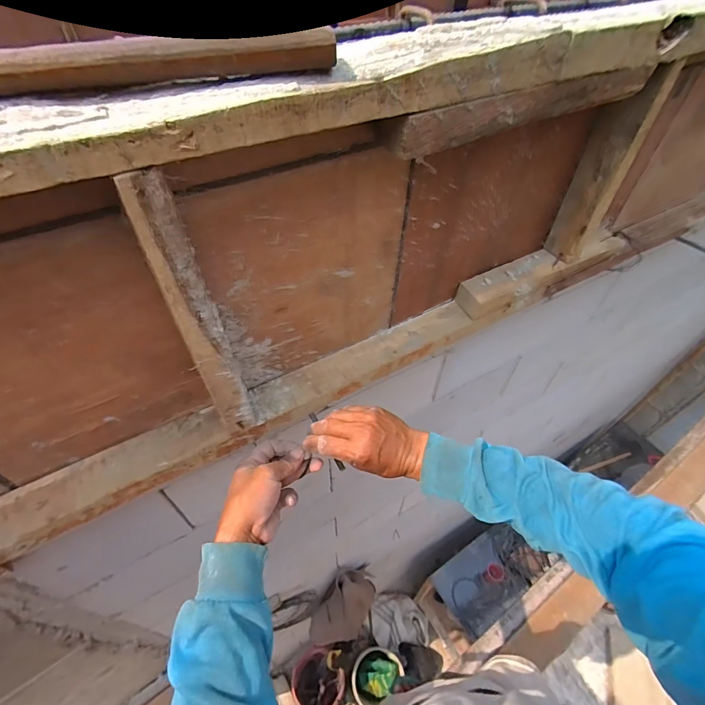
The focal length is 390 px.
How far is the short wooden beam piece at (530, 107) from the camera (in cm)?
40.4
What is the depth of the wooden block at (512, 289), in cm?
67.0
